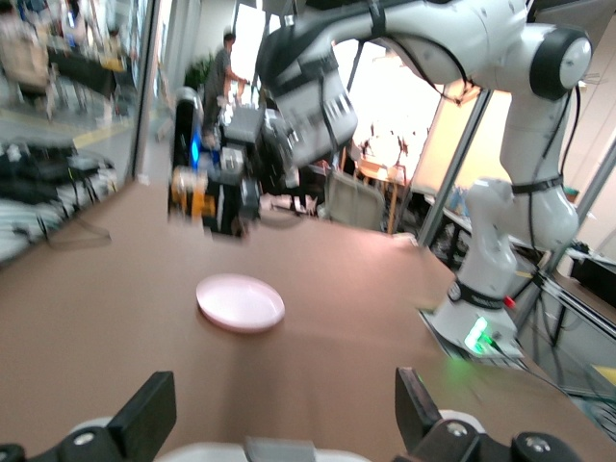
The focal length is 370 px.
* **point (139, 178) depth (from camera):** 142.6 cm.
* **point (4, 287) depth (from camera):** 66.2 cm.
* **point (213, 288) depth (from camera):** 82.7 cm.
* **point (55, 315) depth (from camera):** 63.2 cm.
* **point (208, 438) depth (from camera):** 50.0 cm.
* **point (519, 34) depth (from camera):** 55.0 cm.
